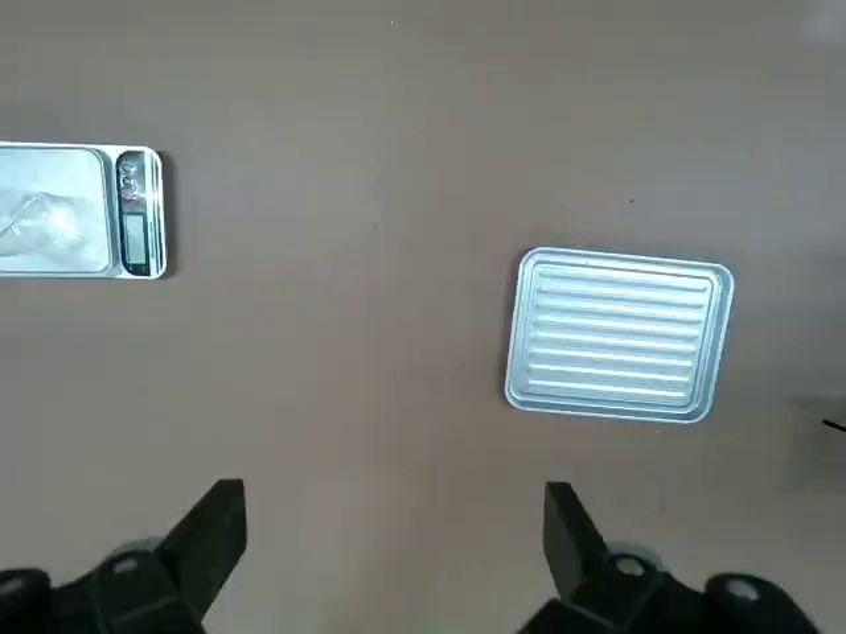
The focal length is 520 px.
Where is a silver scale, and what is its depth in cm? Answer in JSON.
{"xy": [81, 205], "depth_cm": 58.1}
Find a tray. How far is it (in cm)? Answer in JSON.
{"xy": [617, 336], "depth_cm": 62.1}
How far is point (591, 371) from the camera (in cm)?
62.9
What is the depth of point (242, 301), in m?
0.616
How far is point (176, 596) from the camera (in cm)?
8.2
